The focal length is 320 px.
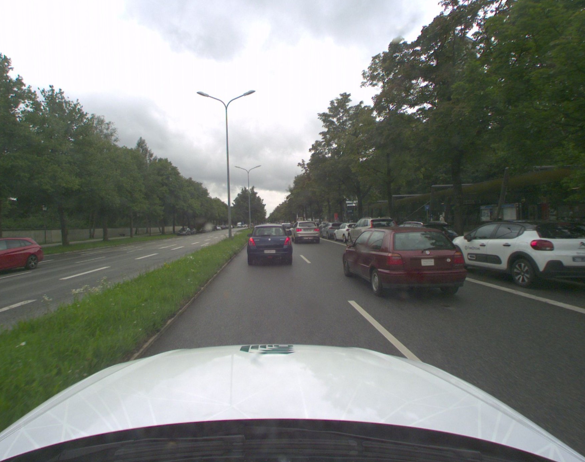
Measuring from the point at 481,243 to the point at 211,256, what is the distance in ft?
27.5

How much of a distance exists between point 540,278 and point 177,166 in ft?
201

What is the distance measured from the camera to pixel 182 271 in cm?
794

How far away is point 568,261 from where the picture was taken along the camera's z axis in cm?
723

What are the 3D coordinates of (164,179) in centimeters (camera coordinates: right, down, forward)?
(-2337, -924, 5642)

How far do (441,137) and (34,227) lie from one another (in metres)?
47.7

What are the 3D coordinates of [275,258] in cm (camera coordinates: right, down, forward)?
(-64, 93, 1121)

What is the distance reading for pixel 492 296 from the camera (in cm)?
675

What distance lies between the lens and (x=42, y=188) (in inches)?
787

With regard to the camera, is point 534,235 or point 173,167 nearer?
point 534,235

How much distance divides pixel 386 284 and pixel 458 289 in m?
1.18

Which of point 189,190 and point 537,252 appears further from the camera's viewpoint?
point 189,190

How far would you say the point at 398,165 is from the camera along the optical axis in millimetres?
21346

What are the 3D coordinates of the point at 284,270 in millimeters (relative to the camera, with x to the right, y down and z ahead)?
(-328, 1246, 10355)

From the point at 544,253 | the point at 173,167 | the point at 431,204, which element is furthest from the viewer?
the point at 173,167

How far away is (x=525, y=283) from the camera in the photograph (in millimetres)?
7686

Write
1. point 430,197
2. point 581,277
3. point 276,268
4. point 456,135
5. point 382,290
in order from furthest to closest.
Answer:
point 430,197 > point 456,135 > point 276,268 > point 581,277 > point 382,290

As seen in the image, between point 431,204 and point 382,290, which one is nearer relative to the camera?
point 382,290

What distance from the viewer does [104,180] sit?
28.4 metres

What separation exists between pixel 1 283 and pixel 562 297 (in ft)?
48.3

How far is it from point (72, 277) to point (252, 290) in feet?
22.2

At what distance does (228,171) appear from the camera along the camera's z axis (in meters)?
21.7

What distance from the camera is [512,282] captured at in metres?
8.25
